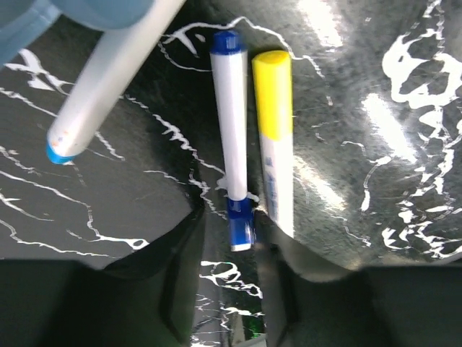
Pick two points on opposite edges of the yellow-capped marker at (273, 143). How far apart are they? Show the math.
Real size ≈ 1.3 cm
Edges: (261, 144), (292, 143)
Apparent size = √((292 - 261)² + (144 - 143)²) = 31 px
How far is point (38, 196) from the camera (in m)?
0.129
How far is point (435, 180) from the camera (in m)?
0.156
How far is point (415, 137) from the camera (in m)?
0.132
